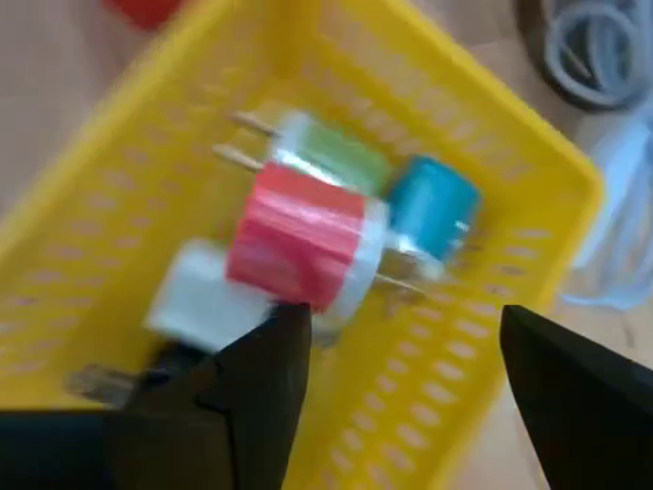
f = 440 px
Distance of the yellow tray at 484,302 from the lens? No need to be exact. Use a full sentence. Seen from the camera, the yellow tray at 484,302 lies at a depth of 13 cm.
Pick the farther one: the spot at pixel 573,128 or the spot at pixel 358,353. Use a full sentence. Between the spot at pixel 573,128 and the spot at pixel 358,353, the greater distance from the camera belongs to the spot at pixel 573,128.
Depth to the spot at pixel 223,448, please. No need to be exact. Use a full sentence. The distance from the camera to the spot at pixel 223,448 is 6 cm.
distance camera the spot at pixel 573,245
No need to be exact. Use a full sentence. The camera's distance to the spot at pixel 573,245 comes out to 12 cm.
